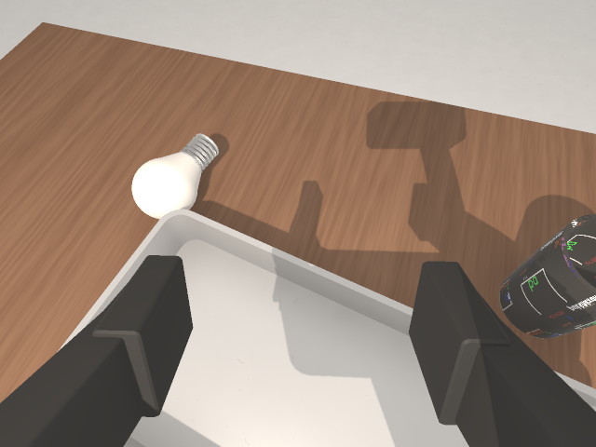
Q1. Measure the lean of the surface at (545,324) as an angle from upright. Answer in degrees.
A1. 2

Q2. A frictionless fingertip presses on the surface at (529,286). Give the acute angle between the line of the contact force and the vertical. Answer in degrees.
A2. 89

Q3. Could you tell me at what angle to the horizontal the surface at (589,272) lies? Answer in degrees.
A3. 88

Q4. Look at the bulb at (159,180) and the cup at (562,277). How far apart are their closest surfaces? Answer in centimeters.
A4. 25.2

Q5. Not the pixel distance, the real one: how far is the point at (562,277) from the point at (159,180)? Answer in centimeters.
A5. 27.5

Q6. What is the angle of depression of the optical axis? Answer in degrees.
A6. 60

